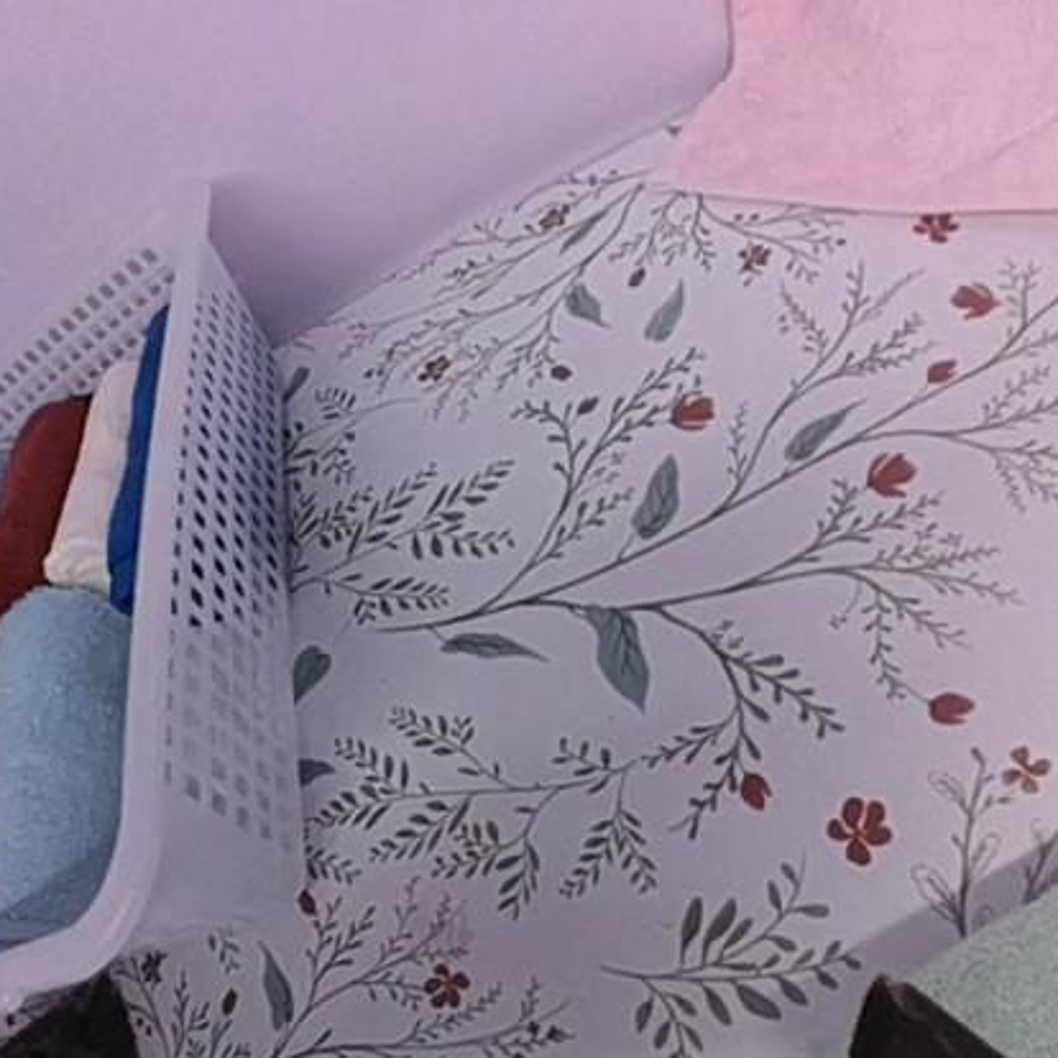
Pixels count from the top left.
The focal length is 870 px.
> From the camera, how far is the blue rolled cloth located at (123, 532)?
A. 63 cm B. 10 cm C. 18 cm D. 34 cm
D
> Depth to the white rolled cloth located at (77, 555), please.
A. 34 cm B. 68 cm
A
